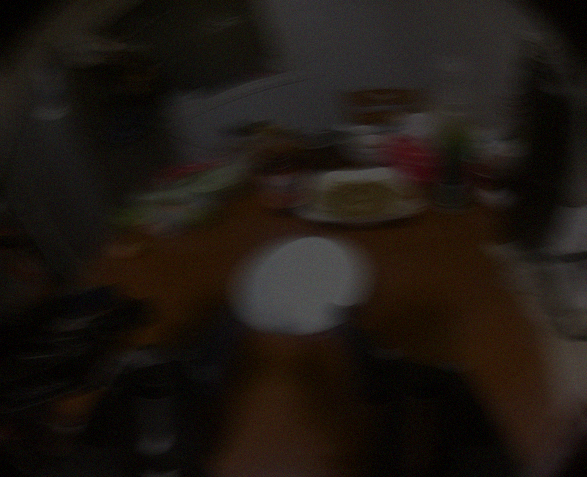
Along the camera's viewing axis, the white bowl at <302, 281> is 232mm out.
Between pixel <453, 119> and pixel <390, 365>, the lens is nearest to pixel <390, 365>.
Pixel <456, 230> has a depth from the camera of 256mm.
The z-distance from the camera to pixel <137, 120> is 771mm.
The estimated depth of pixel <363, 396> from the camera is 64mm.
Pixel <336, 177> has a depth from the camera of 390mm.
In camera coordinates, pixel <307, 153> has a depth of 458mm.
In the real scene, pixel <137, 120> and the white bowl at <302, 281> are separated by 1137mm, point to point.
